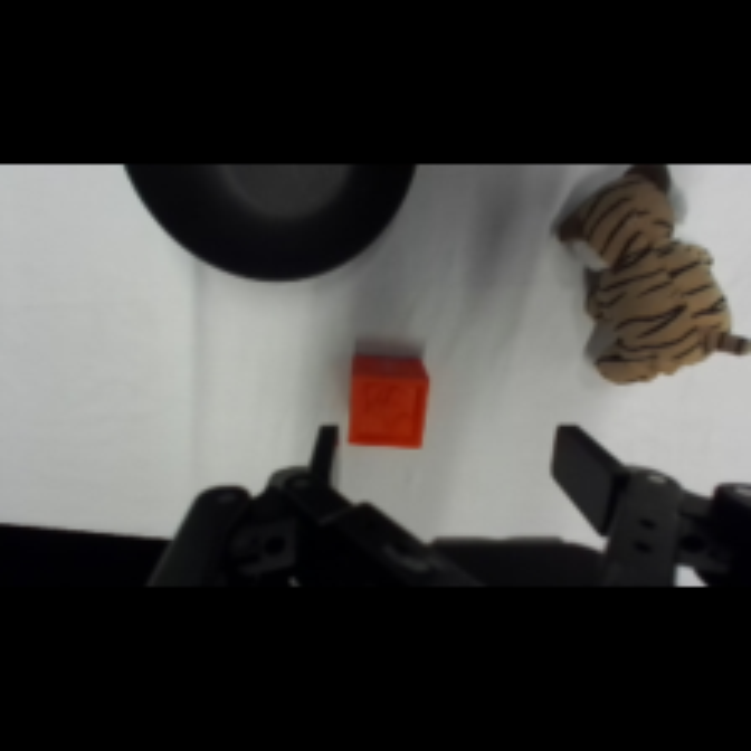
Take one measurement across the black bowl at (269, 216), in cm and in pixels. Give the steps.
Real size ~ 13.8 cm
Edges: (159, 222), (387, 222)
Size in the image = 387 - 159 = 228 px
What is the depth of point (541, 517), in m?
0.387
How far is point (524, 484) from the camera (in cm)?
37.5
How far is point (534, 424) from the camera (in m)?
0.355
